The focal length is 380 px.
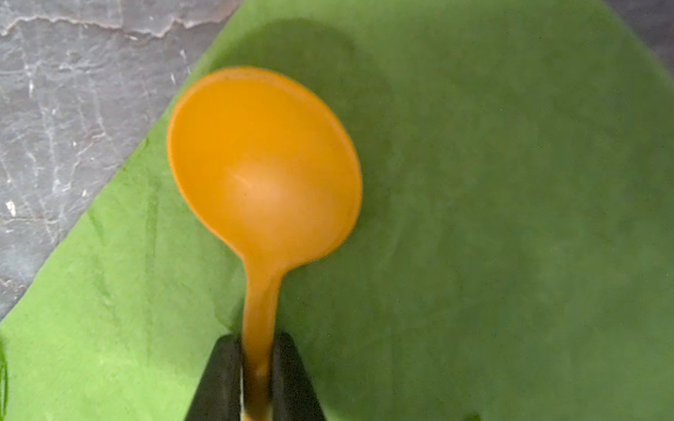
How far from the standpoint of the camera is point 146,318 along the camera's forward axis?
0.341 ft

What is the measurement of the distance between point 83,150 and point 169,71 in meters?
0.035

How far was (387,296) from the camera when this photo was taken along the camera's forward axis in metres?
0.092

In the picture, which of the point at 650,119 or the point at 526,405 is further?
the point at 526,405

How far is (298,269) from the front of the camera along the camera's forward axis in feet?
0.300

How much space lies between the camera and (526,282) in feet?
0.286

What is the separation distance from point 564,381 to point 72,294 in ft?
0.408

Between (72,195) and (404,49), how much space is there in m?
0.096

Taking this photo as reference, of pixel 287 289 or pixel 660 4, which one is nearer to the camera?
pixel 660 4

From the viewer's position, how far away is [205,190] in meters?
0.079

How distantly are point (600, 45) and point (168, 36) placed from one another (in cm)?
8.4

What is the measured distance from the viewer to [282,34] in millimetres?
75

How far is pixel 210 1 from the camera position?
0.246ft

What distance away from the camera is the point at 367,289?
3.62 inches

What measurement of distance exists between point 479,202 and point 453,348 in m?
0.032

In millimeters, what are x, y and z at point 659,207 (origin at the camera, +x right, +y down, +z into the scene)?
(54, -2, 80)

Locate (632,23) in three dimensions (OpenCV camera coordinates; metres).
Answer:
(0.048, -0.030, 0.071)

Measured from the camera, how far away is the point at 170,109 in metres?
0.084

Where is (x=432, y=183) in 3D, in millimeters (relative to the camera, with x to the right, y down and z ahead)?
(18, -6, 82)
